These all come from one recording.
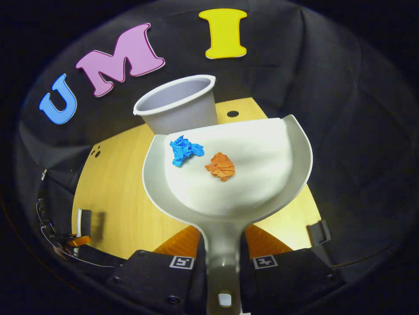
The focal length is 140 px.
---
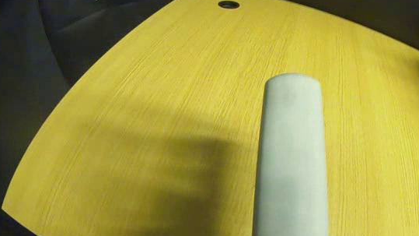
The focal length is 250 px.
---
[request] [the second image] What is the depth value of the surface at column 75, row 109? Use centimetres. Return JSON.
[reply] {"value_cm": 32.2}
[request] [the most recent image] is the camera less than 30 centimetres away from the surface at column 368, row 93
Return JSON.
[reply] {"value": false}
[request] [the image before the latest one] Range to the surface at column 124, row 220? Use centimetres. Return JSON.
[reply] {"value_cm": 34.8}
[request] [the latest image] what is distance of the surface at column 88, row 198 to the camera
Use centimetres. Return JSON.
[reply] {"value_cm": 24.2}
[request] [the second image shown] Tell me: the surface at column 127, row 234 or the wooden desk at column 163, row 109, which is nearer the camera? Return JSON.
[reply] {"value": "surface at column 127, row 234"}
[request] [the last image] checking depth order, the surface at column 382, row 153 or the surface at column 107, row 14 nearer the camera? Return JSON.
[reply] {"value": "surface at column 382, row 153"}
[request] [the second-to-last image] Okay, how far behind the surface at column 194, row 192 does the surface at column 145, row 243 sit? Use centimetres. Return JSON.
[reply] {"value_cm": 13.3}
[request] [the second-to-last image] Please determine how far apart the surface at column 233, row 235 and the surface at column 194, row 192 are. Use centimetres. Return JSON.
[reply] {"value_cm": 7.7}
